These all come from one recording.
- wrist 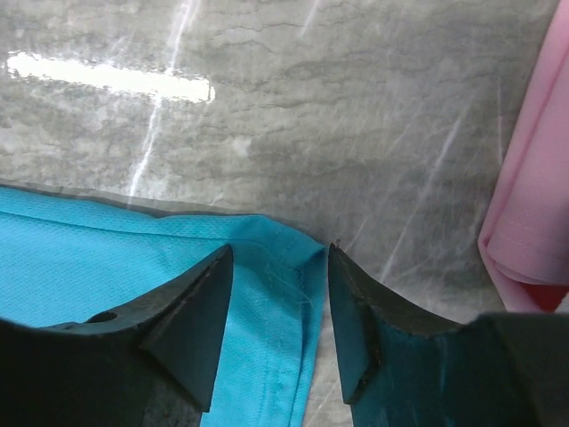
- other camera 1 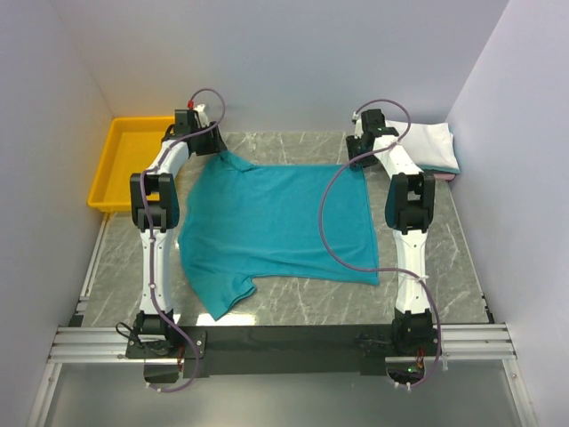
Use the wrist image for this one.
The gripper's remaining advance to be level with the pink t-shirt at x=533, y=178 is 0.008 m.
